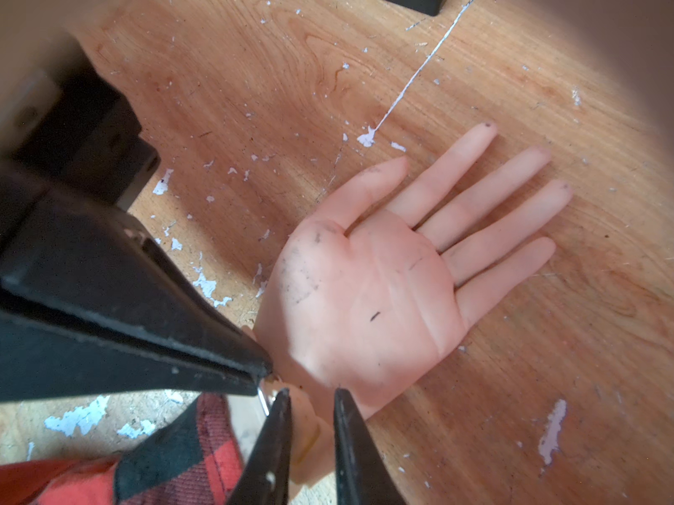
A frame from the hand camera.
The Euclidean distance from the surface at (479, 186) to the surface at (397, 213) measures 4.9 cm.
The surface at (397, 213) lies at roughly 15.1 cm from the camera.
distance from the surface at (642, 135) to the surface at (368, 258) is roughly 18.3 cm
